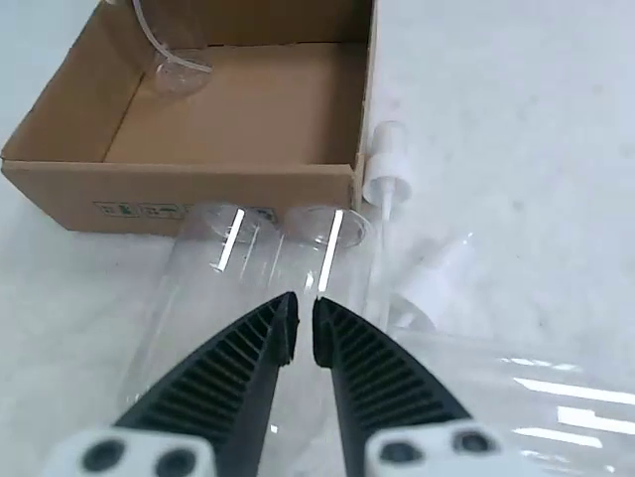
Which lies at the greater depth: the spot at pixel (158,175) or the spot at pixel (425,424)?
Farther: the spot at pixel (158,175)
Please tell me whether the spot at pixel (502,261) or the spot at pixel (116,442) is farther from the camera.
Farther: the spot at pixel (502,261)
Range to the box at (178,194)?
Estimated at 0.209m.
the depth at the spot at pixel (235,103)?
Around 0.307m.
